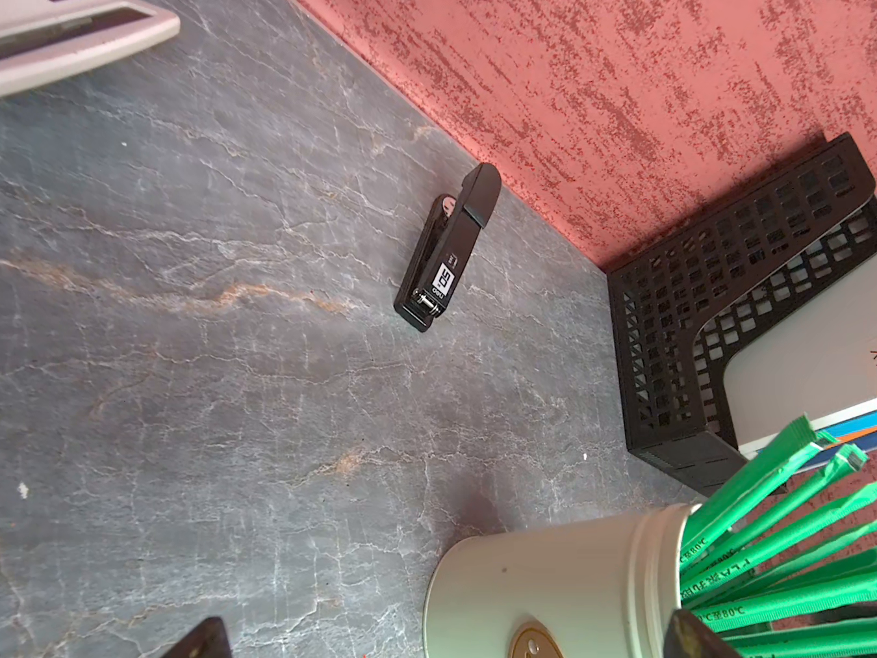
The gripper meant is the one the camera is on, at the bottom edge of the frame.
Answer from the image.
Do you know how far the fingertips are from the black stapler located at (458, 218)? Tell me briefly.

Looks like 30.4 cm.

